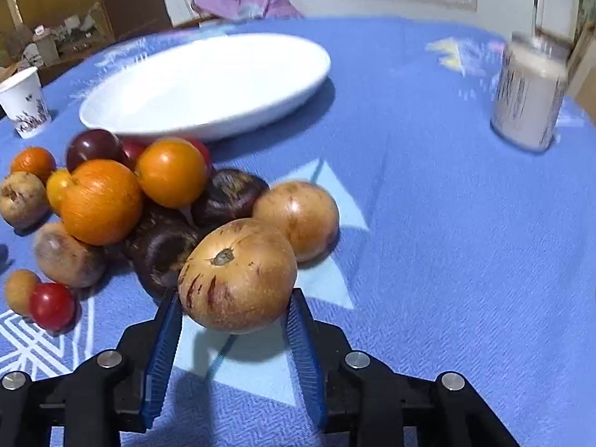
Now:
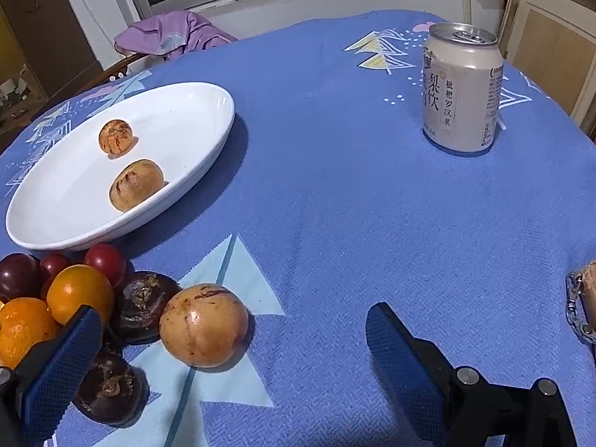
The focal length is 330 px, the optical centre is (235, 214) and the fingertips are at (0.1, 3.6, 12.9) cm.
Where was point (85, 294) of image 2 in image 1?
[182, 166]
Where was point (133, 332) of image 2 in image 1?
[217, 218]
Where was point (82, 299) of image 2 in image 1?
[178, 171]
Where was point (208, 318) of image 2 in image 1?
[313, 204]
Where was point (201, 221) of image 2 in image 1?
[288, 144]
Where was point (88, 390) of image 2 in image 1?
[164, 259]
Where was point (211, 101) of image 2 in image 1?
[307, 52]
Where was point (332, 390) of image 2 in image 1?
[409, 302]
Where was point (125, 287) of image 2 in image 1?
[215, 178]
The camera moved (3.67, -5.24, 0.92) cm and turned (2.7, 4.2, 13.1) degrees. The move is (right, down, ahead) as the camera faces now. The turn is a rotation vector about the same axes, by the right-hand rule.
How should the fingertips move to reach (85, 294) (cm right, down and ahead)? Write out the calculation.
In image 1: (182, 166)
Lens distortion: too large to triangulate
Depth by eye ~ 15.7 cm
Right of the camera ~ -7.9 cm
Down from the camera ~ 4.2 cm
Offset = (right, down, depth) - fingertips = (-7.9, 4.2, 15.7) - (0.1, 3.6, 12.9) = (-8.0, 0.6, 2.8) cm
Between the fingers? no
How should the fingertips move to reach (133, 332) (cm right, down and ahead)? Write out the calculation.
In image 1: (217, 218)
Lens distortion: too large to triangulate
Depth by eye ~ 17.3 cm
Right of the camera ~ -5.8 cm
Down from the camera ~ 6.7 cm
Offset = (right, down, depth) - fingertips = (-5.8, 6.7, 17.3) - (0.1, 3.6, 12.9) = (-5.9, 3.1, 4.4) cm
Between the fingers? no
